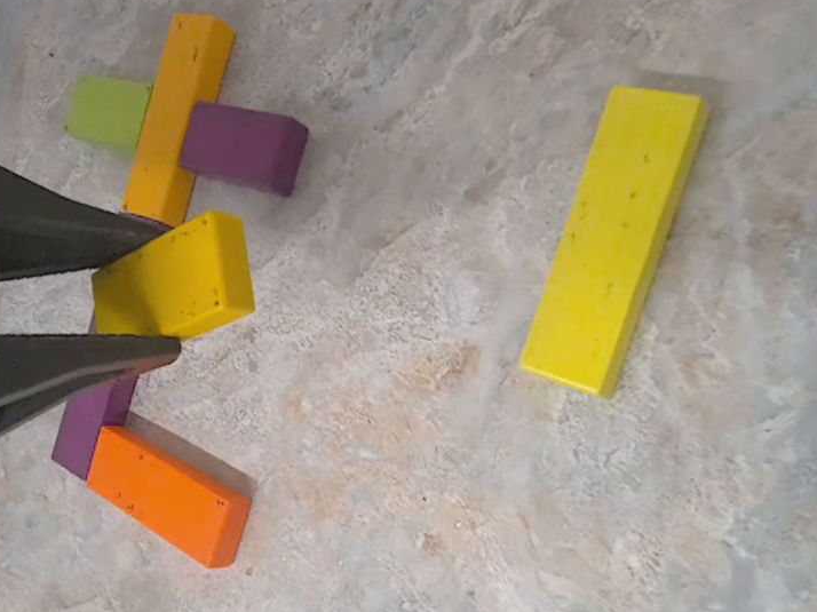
How wide does the yellow block at [653, 124] measure, in inches?
Answer: 1.2 inches
how far is the yellow block at [653, 124] from the short orange block at [181, 505] in real life
[inches]
Answer: 9.1 inches
From this vantage point, how far off is the yellow block at [653, 124], in inches?
Answer: 9.6 inches
